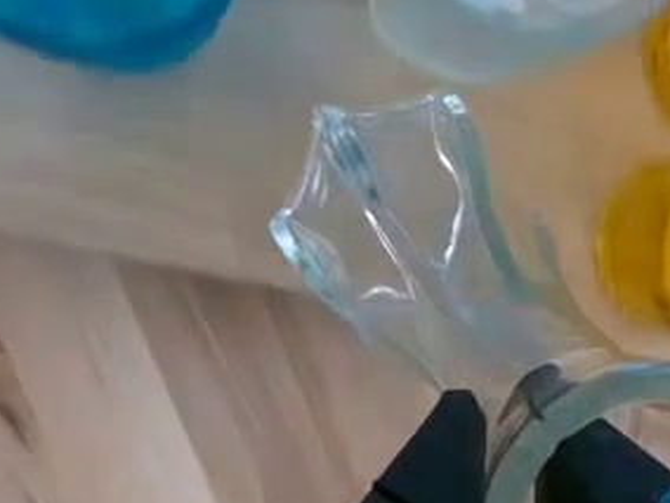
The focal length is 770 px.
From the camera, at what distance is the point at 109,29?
0.510ft

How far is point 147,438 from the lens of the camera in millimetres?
287

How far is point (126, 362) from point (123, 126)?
0.300 feet

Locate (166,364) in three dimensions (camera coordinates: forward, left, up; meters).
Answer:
(0.286, 0.060, -0.041)

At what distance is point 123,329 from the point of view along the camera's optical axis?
28.3 cm

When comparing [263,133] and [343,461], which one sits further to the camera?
[343,461]

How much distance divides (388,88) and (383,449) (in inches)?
5.51

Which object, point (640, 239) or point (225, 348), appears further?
point (225, 348)

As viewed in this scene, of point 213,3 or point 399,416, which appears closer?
point 213,3

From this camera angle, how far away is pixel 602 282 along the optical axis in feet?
0.836

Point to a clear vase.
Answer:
(428, 258)

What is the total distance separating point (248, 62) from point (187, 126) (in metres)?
0.026

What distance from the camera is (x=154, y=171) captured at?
0.777ft

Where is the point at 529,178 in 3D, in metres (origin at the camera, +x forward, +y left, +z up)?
(0.251, -0.065, 0.024)

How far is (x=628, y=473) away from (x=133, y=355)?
0.234m

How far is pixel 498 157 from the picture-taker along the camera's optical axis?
249mm

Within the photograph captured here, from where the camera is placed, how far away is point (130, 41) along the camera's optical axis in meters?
0.159

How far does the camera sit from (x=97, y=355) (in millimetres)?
283
